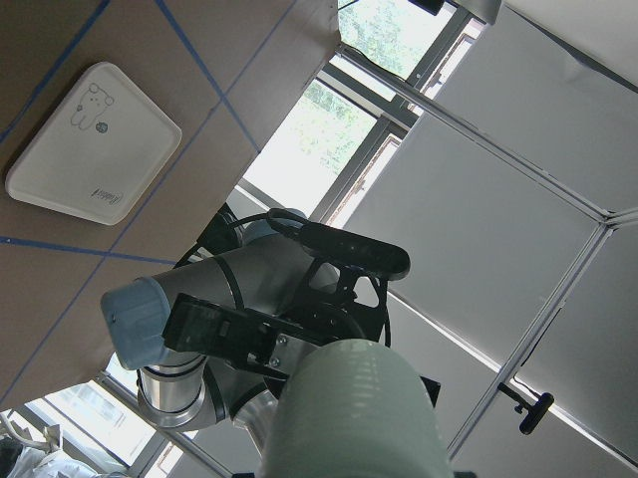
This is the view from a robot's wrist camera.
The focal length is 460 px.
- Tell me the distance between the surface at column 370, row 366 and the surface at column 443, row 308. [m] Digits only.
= 2.224
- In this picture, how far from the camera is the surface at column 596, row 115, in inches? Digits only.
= 92.5
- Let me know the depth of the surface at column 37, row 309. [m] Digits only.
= 0.840
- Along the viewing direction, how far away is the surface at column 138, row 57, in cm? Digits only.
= 66.0
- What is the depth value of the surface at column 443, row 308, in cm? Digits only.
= 229.5
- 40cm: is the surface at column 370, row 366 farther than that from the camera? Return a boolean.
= false
